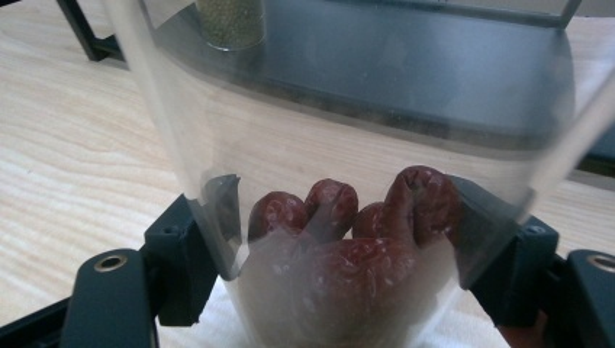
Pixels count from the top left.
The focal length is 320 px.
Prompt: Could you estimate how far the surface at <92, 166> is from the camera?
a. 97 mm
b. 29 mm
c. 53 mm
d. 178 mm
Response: d

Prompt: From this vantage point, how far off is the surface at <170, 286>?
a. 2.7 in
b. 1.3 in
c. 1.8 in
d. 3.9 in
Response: a

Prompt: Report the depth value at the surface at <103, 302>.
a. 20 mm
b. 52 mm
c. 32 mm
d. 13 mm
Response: b

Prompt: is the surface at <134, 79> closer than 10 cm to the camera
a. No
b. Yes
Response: a

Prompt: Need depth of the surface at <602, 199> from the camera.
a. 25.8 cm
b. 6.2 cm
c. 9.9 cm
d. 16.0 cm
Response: d

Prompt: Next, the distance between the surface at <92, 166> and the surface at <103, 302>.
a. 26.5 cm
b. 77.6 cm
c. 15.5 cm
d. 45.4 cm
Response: c

